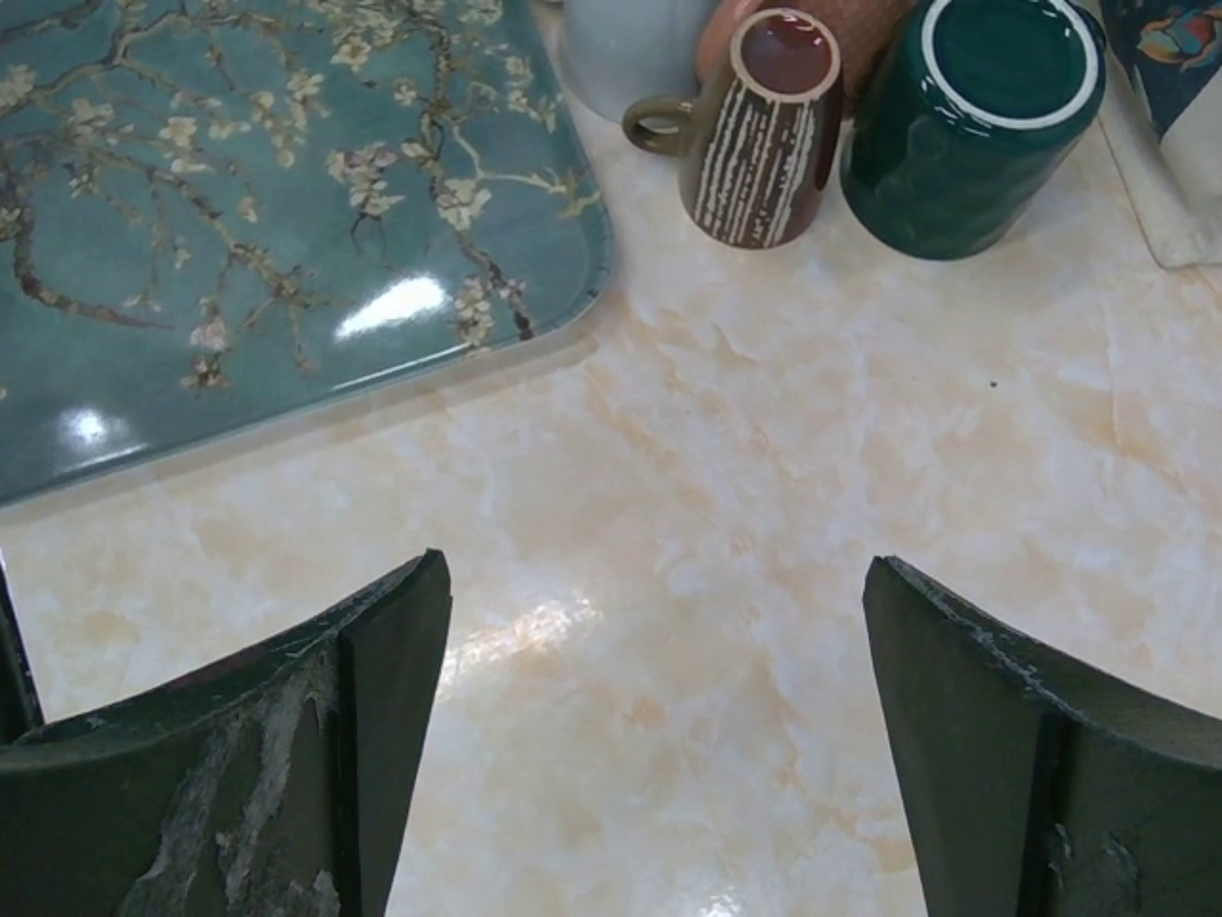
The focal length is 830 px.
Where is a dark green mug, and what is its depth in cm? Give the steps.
Position in the image: (980, 104)
Opposite edges: (880, 65), (1054, 169)
Size in pixels = √((1054 − 880)² + (169 − 65)²) = 203 px
Physical size ≈ 8.0 cm
Depth = focal length × physical size ÷ size in pixels = 830 × 8.0 ÷ 203 = 32.7 cm
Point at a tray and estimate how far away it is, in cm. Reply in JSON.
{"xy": [237, 205], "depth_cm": 35.7}
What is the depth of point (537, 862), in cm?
31.0
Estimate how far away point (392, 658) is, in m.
0.117
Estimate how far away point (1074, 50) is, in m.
0.314
